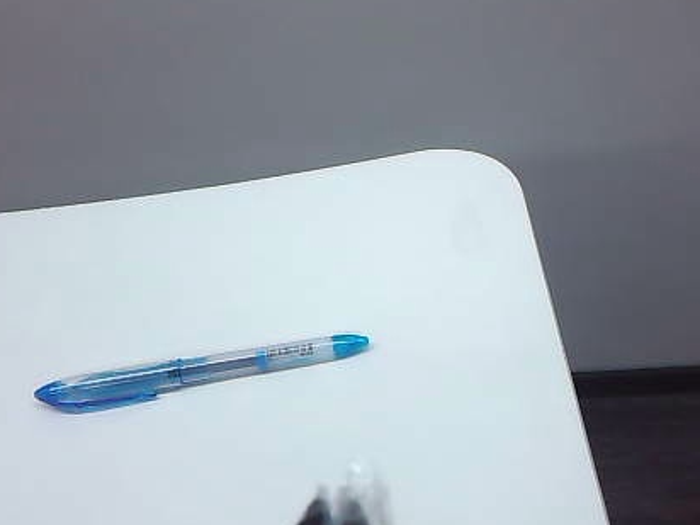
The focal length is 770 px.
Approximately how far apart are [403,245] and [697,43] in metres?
0.519

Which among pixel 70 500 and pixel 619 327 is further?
pixel 619 327

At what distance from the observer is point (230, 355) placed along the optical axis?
37.5 cm

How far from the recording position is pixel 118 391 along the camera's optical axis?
37.2cm

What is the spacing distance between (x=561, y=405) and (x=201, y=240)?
0.223 m

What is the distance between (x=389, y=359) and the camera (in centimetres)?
36.9

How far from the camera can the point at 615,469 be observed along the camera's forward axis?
118.9cm

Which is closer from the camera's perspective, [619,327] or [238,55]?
[238,55]

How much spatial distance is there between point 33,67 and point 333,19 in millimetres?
310

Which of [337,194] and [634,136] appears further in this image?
[634,136]

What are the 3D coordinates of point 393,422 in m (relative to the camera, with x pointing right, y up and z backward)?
(0.019, -0.070, -0.343)

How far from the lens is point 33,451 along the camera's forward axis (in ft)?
1.167

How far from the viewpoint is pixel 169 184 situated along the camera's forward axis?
0.898 metres

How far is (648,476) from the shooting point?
1176mm

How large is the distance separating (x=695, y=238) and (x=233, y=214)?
705mm

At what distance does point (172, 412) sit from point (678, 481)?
1022 mm

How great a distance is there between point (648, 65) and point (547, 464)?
1.957 ft

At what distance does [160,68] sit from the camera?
79.6 centimetres

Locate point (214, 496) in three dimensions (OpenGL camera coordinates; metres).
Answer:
(-0.055, -0.095, -0.327)

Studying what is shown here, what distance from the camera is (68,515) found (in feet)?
1.081

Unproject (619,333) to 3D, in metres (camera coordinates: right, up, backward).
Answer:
(0.379, -0.101, -1.076)

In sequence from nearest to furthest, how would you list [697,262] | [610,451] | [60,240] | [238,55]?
[60,240] < [238,55] < [697,262] < [610,451]

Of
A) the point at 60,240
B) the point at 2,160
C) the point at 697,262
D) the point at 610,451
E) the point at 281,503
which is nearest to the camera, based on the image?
the point at 281,503
